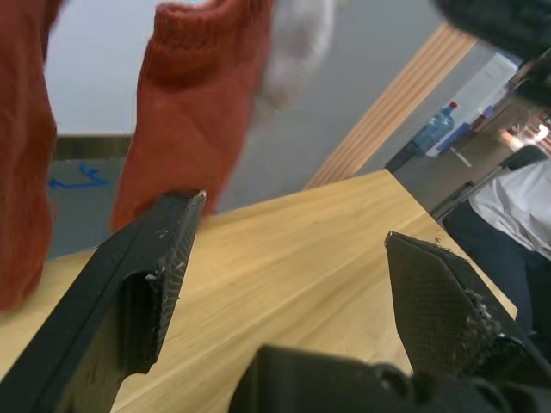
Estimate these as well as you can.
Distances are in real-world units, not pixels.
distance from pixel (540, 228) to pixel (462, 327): 1209 mm
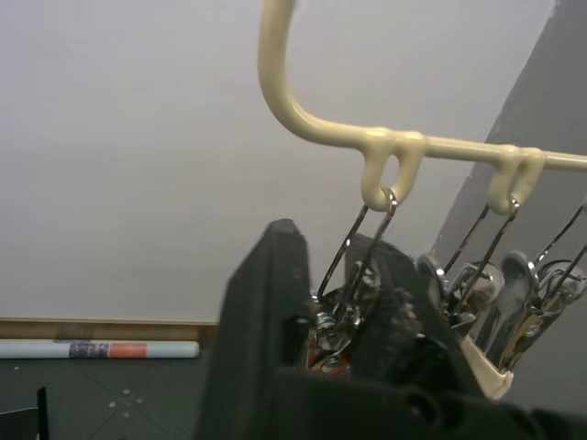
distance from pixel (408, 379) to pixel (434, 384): 5 mm
